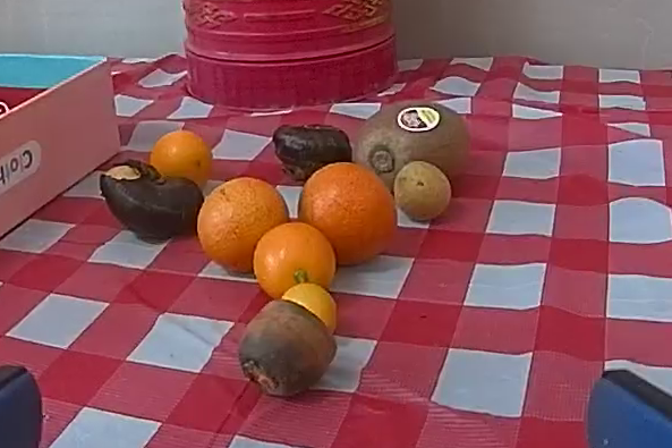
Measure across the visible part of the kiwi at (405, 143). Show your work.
Real size ≈ 5.4 cm
Edge pixels: (357, 143), (469, 143)
Apparent size = 469 − 357 = 112 px
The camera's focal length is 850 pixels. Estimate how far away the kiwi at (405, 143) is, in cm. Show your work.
Depth = focal length × real size / apparent size = 850 × 5.4 / 112 = 41.0 cm
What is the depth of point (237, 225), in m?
0.34
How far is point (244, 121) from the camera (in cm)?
51.5
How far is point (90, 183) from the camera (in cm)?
45.6
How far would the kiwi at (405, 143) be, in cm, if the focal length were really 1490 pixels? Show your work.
Depth = focal length × real size / apparent size = 1490 × 5.4 / 112 = 71.8 cm
